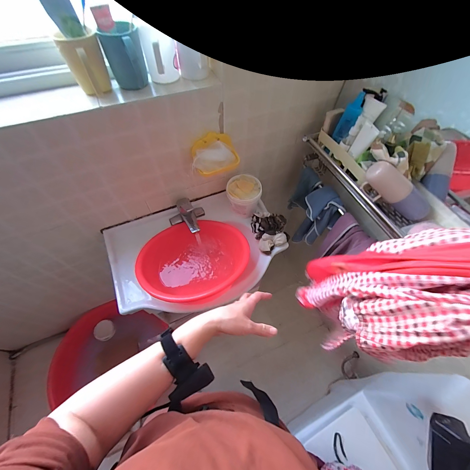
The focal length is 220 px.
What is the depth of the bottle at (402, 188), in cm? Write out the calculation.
Edge pixels: (371, 165), (425, 218)
Actual span: about 20.7 cm
Span in the image = sqrt((425 - 371)^2 + (218 - 165)^2) = 76 px
Depth = focal length * actual span / span in the image = 220 * 20.7 / 76 = 59.9 cm
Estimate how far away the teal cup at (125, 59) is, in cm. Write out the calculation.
Edge pixels: (114, 22), (141, 89)
Actual span: about 16.4 cm
Span in the image = sqrt((141 - 114)^2 + (89 - 22)^2) = 72 px
Depth = focal length * actual span / span in the image = 220 * 16.4 / 72 = 50.1 cm
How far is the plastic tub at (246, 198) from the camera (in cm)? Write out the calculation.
Edge pixels: (244, 174), (244, 217)
Actual span: about 16.3 cm
Span in the image = 217 - 174 = 43 px
Depth = focal length * actual span / span in the image = 220 * 16.3 / 43 = 83.4 cm
